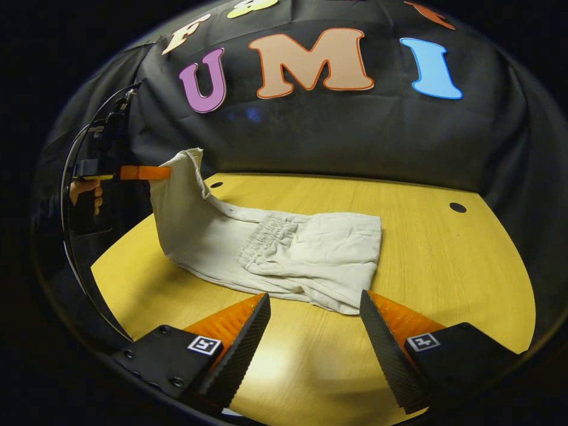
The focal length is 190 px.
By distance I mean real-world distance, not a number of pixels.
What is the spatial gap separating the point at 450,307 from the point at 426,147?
523mm

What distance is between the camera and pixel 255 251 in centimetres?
32.0

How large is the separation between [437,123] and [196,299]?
2.574 ft

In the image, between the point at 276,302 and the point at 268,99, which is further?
the point at 268,99

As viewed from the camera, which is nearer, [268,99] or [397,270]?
[397,270]

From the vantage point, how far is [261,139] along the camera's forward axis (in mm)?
670

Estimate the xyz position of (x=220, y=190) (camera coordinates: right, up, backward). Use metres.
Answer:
(-0.267, 0.108, -0.763)

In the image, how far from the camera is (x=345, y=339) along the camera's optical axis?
0.605ft

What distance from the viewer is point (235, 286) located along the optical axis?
0.958 feet

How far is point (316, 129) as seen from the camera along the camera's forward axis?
21.96 inches

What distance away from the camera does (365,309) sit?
0.118 m

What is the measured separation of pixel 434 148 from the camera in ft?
1.383

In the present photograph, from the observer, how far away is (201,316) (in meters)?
0.247

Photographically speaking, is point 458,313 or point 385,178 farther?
point 385,178

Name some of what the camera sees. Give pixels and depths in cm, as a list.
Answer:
- desk (455,260): 23.4 cm
- trousers (290,254): 32.4 cm

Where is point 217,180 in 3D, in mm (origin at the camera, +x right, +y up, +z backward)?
(-338, 185, -898)

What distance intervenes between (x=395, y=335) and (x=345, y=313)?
0.553ft

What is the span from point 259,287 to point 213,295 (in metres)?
0.090
